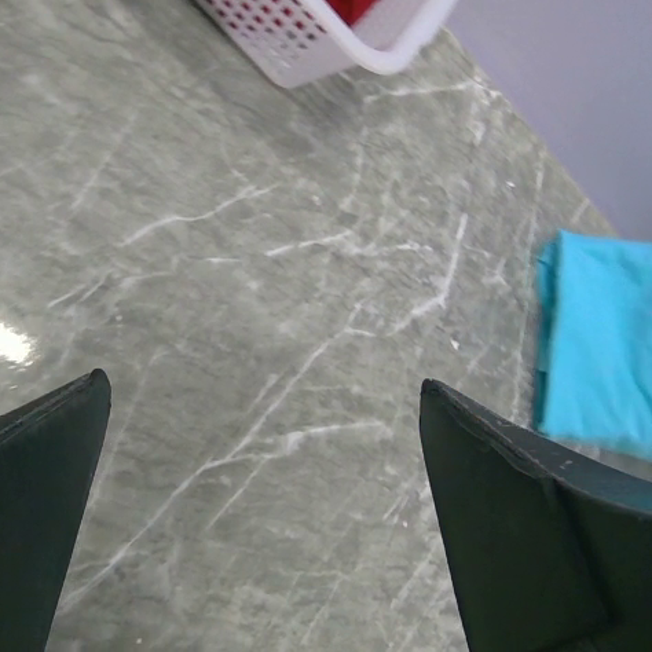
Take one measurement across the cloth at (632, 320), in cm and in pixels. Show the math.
Physical size ≈ 22.2 cm
Edge pixels: (630, 452), (634, 242)
Size in pixels = √((634 − 630)² + (452 − 242)²) = 210 px
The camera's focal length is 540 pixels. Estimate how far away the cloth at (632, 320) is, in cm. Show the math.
Distance = focal length × physical size / size in pixels = 540 × 22.2 / 210 = 57.1 cm
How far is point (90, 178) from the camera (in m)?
0.321
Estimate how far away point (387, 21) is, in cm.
37.1
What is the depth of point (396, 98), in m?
0.477
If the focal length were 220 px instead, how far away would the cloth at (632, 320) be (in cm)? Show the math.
Distance = focal length × physical size / size in pixels = 220 × 22.2 / 210 = 23.3 cm
